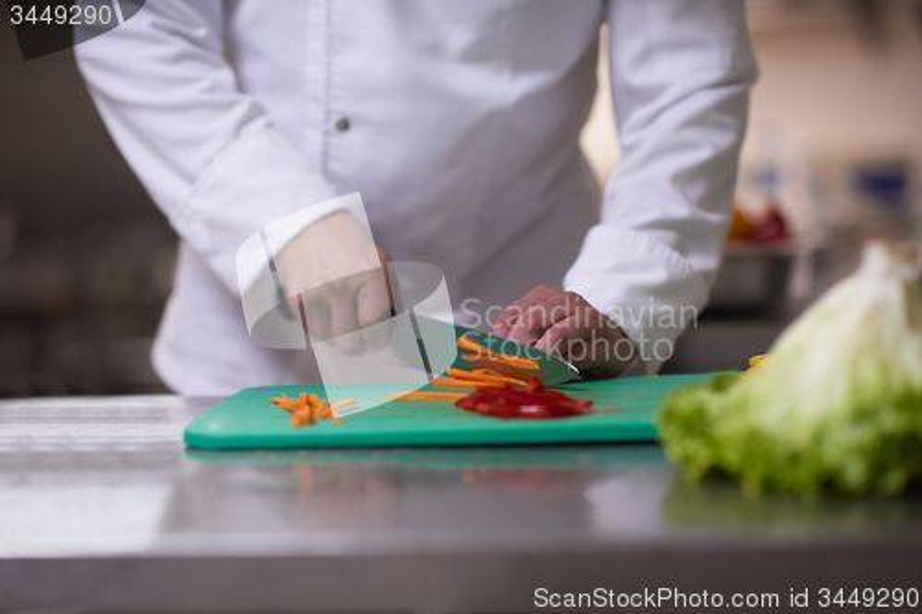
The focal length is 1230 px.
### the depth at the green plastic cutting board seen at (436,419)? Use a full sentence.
The depth of the green plastic cutting board seen at (436,419) is 97.4 cm.

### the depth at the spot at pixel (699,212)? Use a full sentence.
The depth of the spot at pixel (699,212) is 122.4 cm.

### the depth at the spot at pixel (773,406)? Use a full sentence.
The depth of the spot at pixel (773,406) is 79.0 cm.

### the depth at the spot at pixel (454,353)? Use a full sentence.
The depth of the spot at pixel (454,353) is 110.1 cm.

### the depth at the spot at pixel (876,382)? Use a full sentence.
The depth of the spot at pixel (876,382) is 77.3 cm.

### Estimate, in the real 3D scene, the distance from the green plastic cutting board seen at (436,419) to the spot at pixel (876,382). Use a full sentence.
The 3D distance between the green plastic cutting board seen at (436,419) and the spot at pixel (876,382) comes to 34.8 cm.

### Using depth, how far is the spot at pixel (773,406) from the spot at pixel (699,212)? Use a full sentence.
The Euclidean distance from the spot at pixel (773,406) to the spot at pixel (699,212) measures 46.4 cm.

